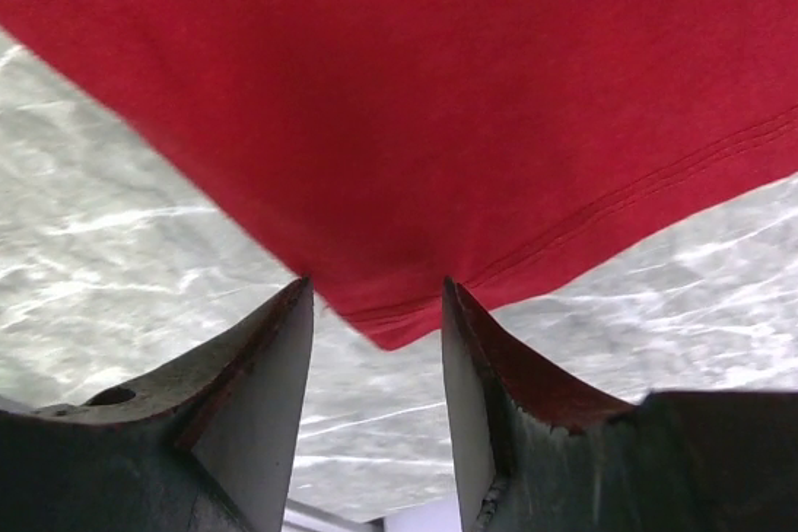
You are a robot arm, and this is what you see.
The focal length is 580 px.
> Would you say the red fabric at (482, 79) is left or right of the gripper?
Right, I think.
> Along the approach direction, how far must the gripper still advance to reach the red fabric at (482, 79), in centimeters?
Looks like 1.9 centimeters.
